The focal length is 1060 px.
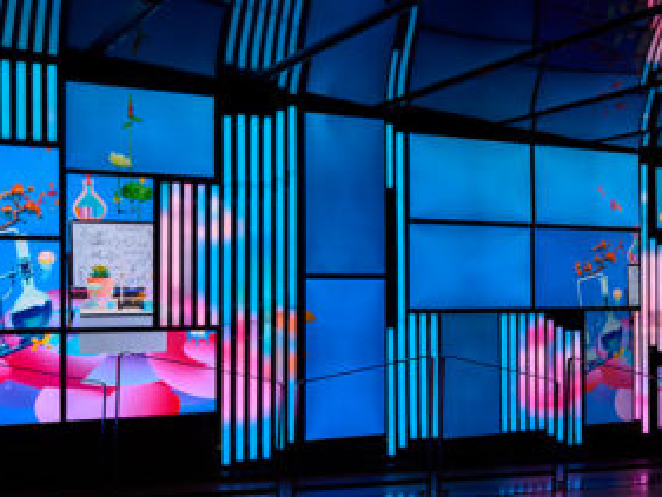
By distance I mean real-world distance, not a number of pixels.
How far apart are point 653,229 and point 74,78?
7677 mm

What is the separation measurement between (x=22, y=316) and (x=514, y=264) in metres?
5.62

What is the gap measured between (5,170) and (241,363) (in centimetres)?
291

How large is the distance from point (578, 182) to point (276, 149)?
417cm

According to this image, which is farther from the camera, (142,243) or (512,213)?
(512,213)

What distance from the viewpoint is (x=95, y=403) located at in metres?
10.1

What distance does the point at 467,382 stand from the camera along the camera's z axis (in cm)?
1220

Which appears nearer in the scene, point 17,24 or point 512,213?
point 17,24

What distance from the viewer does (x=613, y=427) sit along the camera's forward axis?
13.2 metres

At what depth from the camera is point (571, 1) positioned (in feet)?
26.6

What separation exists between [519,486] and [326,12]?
4.98 m

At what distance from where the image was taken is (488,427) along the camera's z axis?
40.3 ft

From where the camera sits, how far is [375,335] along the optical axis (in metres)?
11.6

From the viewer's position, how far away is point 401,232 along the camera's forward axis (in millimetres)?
11874

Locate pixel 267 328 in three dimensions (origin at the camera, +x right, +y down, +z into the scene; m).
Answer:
(-0.63, 0.81, 10.99)

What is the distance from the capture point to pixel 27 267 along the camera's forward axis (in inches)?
388

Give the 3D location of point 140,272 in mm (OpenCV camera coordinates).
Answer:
(-1791, 215, 10383)

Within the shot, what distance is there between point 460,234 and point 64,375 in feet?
15.2

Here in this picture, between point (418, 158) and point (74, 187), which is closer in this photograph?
point (74, 187)

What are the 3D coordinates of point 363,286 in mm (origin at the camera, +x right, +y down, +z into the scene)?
(364, 404, 11558)

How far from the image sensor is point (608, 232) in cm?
1329
